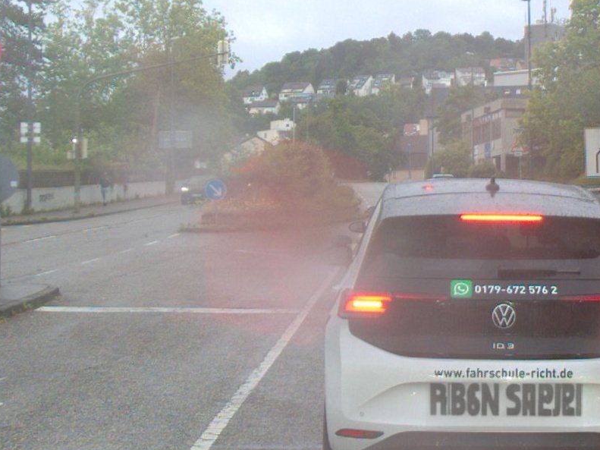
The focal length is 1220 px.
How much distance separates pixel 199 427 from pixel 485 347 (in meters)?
2.79

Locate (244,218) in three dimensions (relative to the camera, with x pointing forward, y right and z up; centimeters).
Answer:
(3618, -160, 18)

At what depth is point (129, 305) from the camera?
15834mm

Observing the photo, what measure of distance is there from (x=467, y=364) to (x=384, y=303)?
19.8 inches

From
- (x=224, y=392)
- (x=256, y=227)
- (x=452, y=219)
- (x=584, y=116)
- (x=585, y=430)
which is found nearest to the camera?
(x=585, y=430)

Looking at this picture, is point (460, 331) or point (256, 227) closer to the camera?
point (460, 331)

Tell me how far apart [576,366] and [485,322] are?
1.53 ft

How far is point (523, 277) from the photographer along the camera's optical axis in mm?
5677

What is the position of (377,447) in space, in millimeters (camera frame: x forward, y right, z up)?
(5822, 367, -1000)

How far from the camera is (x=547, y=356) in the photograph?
5608 millimetres

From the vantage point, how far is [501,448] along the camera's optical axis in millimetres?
5631

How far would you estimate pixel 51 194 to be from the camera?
181 feet

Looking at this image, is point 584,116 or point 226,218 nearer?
point 226,218

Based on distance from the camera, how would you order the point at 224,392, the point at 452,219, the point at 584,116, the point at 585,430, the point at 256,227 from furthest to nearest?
the point at 584,116 > the point at 256,227 > the point at 224,392 > the point at 452,219 > the point at 585,430

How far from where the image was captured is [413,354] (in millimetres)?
5854

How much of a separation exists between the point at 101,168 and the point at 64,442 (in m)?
57.2

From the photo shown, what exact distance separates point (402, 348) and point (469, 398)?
412mm

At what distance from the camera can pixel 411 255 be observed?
5.84 m

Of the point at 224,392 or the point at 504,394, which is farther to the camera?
the point at 224,392

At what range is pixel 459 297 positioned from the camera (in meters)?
5.71

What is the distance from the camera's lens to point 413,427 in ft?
18.9

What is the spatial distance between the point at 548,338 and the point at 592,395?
337mm

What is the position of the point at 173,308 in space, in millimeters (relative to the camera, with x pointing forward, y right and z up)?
(15277, -1526, -972)
